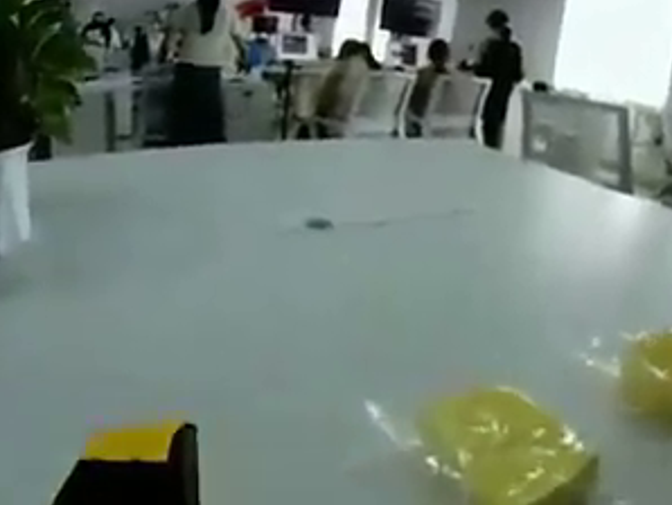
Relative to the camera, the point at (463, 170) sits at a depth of 93.8 centimeters.
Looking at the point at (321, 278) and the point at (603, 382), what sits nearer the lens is the point at (603, 382).
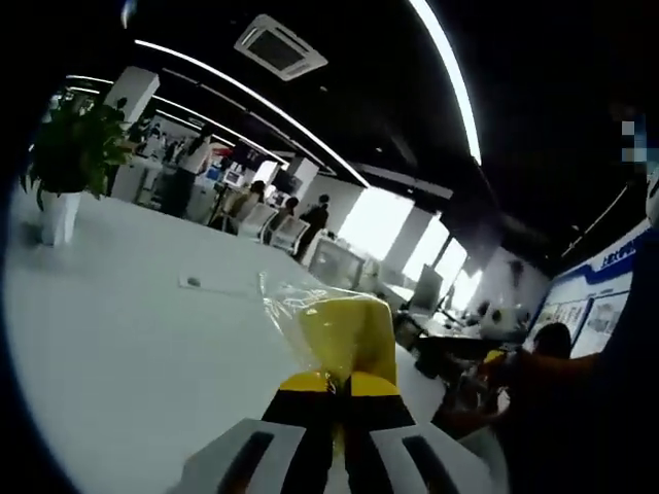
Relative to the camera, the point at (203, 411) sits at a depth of 19.8 centimeters.
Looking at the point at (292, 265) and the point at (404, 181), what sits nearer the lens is the point at (292, 265).
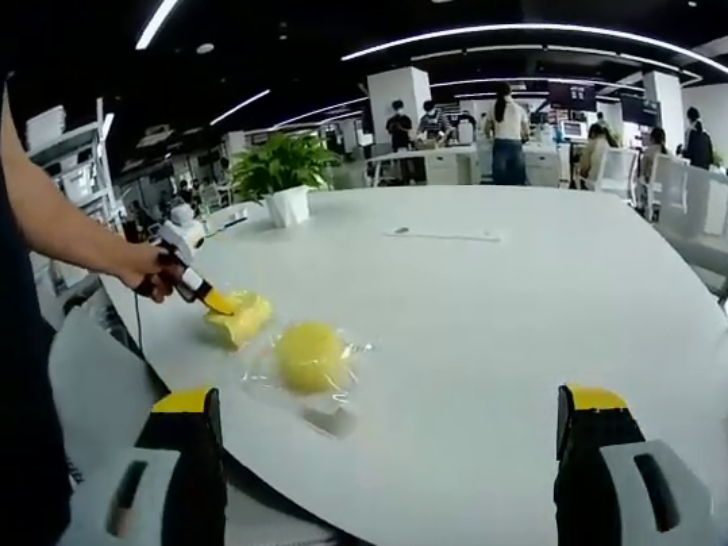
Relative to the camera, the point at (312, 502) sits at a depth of 16.6 centimeters.
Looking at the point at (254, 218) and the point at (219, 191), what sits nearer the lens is the point at (254, 218).
